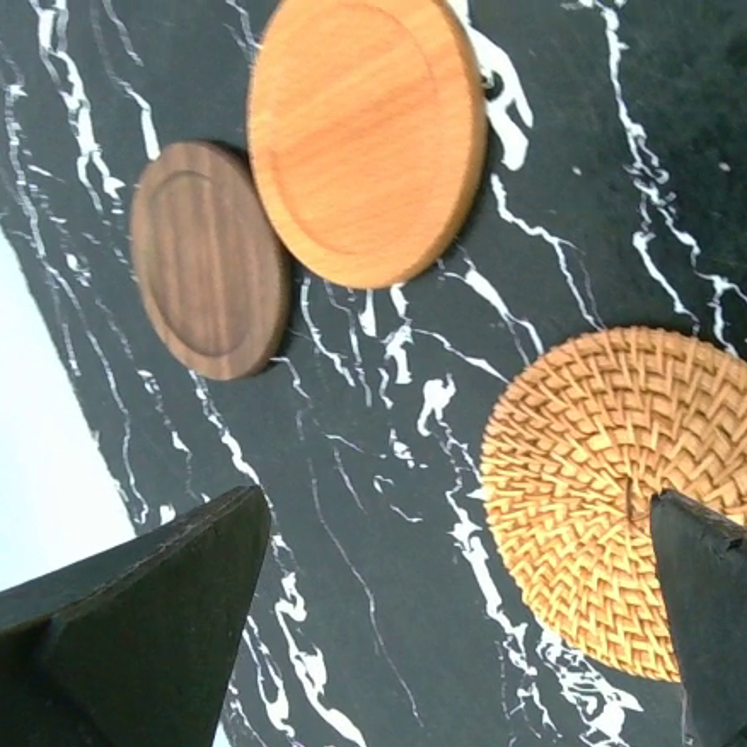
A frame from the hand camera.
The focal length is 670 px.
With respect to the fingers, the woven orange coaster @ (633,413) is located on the right.
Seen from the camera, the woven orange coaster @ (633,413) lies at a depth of 16.2 cm.
